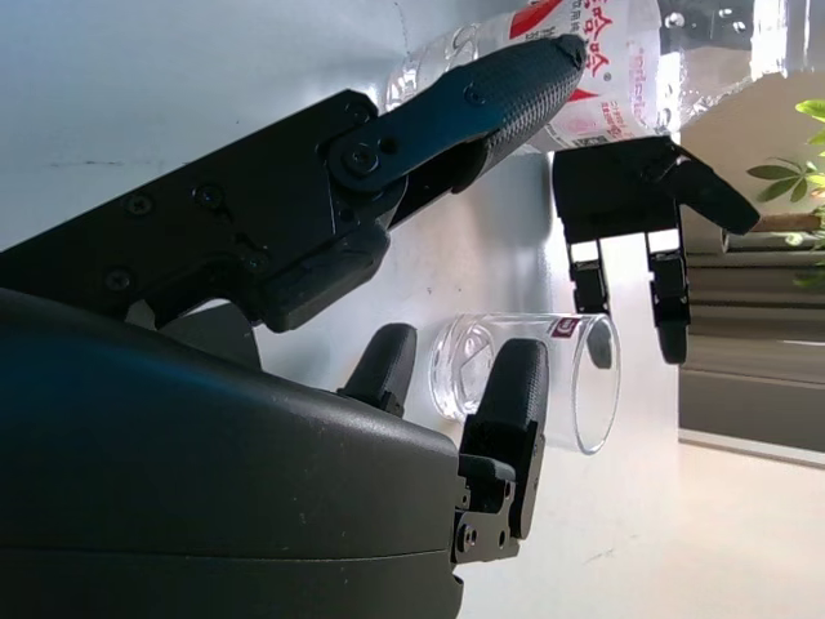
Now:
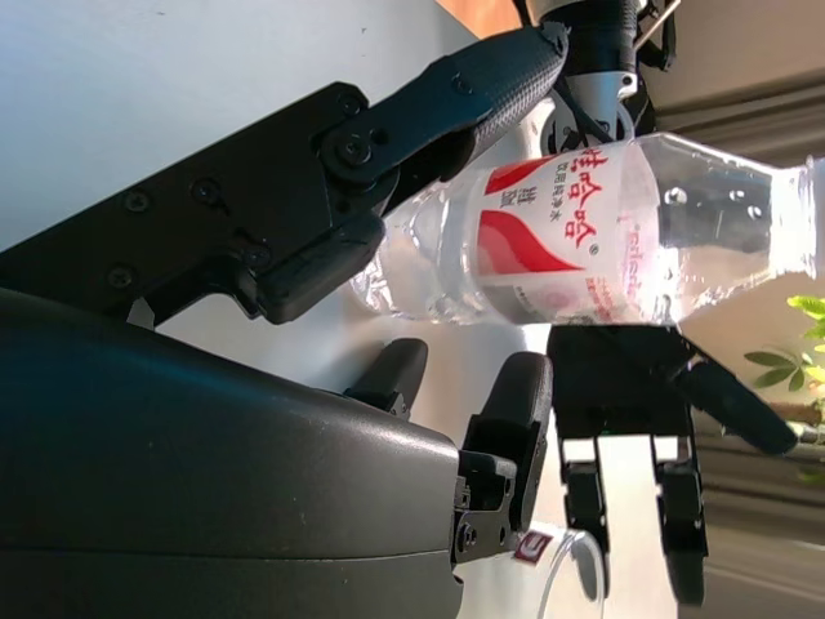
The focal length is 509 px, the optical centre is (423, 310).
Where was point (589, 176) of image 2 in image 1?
[601, 10]
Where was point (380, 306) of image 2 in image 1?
hidden
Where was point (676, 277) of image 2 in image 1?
[675, 93]
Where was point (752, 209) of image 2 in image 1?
[736, 24]
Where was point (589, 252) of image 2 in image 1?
[603, 79]
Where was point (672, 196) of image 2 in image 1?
[671, 22]
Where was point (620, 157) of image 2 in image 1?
out of view
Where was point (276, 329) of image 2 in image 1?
hidden
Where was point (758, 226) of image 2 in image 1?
[742, 37]
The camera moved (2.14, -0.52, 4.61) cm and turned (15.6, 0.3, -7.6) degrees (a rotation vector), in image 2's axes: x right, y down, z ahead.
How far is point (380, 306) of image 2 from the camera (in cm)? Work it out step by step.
Match in image 1: hidden, so can't triangulate
Depth by eye ≈ 20.2 cm
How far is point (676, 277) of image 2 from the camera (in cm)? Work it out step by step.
Match in image 1: (675, 93)
Lens distortion: small
With the camera's turn undone = (675, 93) rotated by (-15.6, -0.3, 7.6) degrees = (672, 275)
Disparity in x = 672 − 676 = -4 px, too small to triangulate
Depth by eye ≈ 14.2 cm
